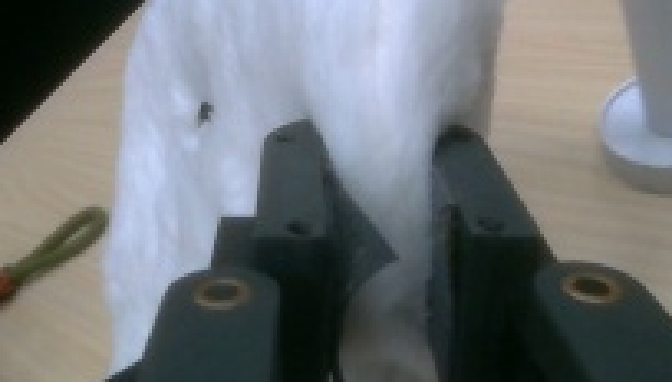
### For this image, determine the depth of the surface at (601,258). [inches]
The surface at (601,258) has a depth from the camera of 11.4in.

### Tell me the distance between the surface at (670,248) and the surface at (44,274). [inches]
As the crow flies, the surface at (670,248) to the surface at (44,274) is 13.3in.

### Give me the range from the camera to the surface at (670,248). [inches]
The camera sees the surface at (670,248) at a depth of 11.1in.

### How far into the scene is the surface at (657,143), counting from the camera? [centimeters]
In this image, the depth of the surface at (657,143) is roughly 29.8cm.

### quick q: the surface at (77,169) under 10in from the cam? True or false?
false

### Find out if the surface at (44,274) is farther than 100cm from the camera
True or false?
false

